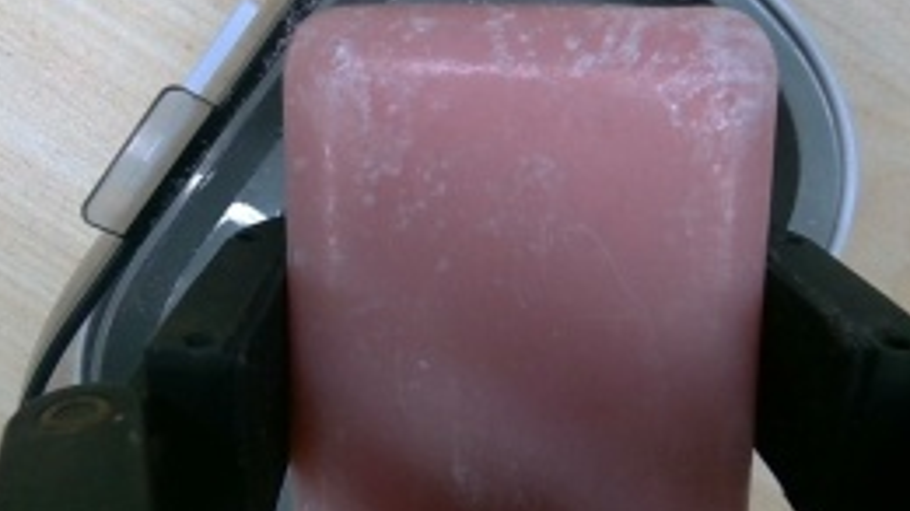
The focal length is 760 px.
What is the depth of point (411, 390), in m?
0.079
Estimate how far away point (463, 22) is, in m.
0.076
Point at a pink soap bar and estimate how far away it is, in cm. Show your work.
Location: (526, 145)
Opposite edges: (295, 325), (757, 325)
Apparent size = 757 - 295 = 462 px
True size ≈ 4.8 cm
Distance from the camera = focal length × true size / apparent size = 760 × 4.8 / 462 = 7.9 cm
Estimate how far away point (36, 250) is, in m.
0.160
